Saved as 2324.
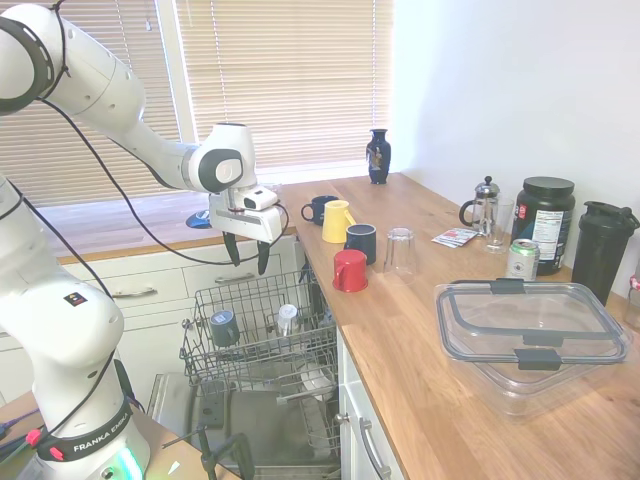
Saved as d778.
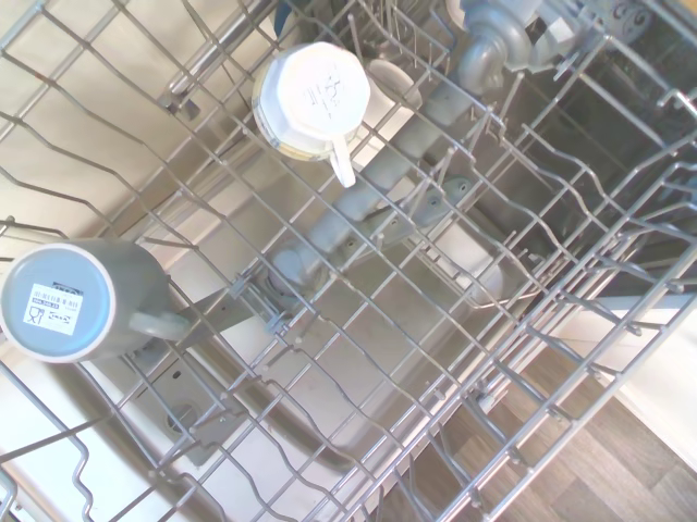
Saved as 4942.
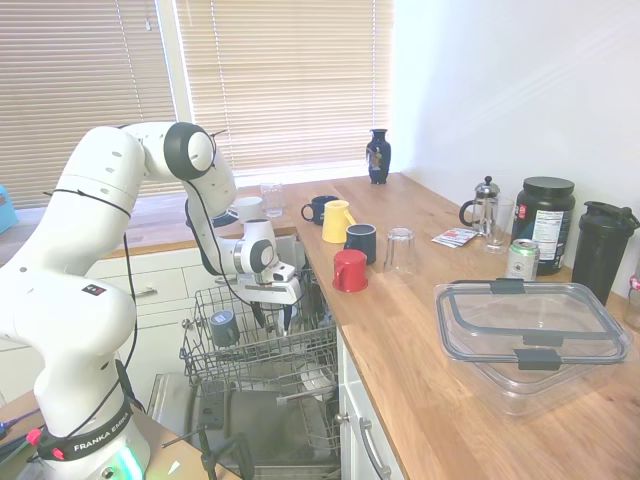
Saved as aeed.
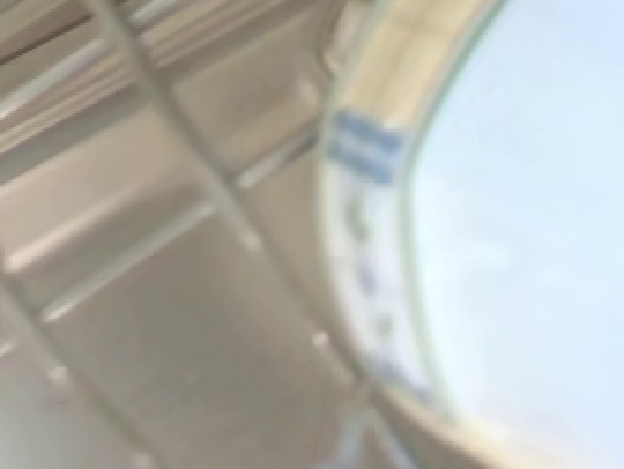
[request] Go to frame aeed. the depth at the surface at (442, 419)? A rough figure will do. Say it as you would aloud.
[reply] Seventeen centimetres.
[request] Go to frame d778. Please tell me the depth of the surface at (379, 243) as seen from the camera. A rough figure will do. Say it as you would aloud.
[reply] Fifty centimetres.
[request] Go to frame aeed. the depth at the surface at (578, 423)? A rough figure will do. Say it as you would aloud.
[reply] Thirteen centimetres.
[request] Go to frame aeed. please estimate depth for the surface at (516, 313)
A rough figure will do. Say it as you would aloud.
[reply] Fourteen centimetres.
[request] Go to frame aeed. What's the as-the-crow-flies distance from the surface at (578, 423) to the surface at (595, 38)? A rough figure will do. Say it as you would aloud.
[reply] Four centimetres.
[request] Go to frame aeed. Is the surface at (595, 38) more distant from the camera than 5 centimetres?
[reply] Yes.
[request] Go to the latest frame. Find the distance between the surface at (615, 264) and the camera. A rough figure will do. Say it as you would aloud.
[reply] Twelve centimetres.
